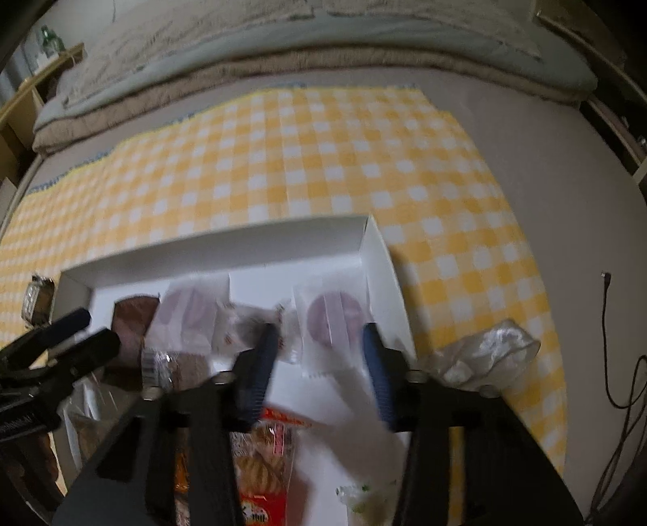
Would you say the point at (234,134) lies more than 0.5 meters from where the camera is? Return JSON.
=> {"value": false}
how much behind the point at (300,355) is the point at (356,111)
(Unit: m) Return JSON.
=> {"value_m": 0.105}
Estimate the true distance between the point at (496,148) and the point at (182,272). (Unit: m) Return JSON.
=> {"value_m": 0.431}
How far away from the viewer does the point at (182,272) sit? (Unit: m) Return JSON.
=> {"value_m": 0.190}
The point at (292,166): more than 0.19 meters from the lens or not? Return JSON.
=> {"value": true}
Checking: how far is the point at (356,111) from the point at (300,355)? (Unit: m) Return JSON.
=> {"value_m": 0.286}
